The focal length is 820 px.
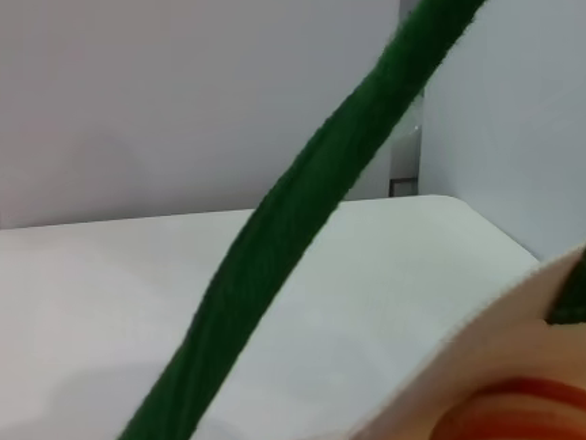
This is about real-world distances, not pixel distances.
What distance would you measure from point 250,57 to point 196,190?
134 mm

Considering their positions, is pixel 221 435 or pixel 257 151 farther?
pixel 257 151

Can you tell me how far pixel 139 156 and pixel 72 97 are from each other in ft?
0.25

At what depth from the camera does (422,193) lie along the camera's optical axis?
2.940ft

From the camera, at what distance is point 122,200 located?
76.5 centimetres

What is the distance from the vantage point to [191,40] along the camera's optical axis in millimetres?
737

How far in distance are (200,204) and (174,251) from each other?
0.12m

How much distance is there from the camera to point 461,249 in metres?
0.69

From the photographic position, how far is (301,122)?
2.639 ft

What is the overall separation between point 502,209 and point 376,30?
0.21 m

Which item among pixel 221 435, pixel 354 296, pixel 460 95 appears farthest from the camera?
pixel 460 95

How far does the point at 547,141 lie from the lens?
66.4cm

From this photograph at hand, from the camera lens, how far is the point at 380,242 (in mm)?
702

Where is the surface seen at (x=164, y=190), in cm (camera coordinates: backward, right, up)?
(-77.6, -11.8, 2.7)

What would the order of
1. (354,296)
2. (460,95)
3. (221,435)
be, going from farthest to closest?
1. (460,95)
2. (354,296)
3. (221,435)

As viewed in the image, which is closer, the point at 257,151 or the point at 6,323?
the point at 6,323

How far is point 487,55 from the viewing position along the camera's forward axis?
735mm

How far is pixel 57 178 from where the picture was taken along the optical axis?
73.8cm

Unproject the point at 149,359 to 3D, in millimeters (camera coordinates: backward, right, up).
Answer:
(-519, -88, -87)

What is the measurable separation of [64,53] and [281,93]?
195mm

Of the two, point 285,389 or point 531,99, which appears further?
point 531,99

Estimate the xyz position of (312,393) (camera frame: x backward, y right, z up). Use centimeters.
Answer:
(-48.5, 1.2, -10.3)

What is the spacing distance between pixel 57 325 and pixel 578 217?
1.289 ft
